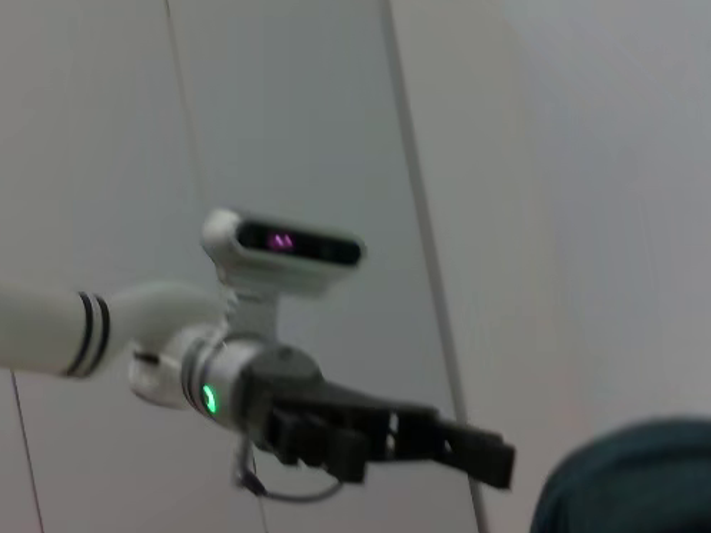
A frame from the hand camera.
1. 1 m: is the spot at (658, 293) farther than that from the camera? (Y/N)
N.
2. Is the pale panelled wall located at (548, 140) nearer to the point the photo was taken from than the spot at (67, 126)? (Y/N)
Y.
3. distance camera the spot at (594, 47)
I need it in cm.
It's about 85.3 cm away.
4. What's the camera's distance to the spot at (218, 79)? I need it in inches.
That's 57.8 in.
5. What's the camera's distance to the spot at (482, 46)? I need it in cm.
Maybe 109.2 cm.
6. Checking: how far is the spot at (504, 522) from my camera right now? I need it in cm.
It's roughly 147.6 cm from the lens.
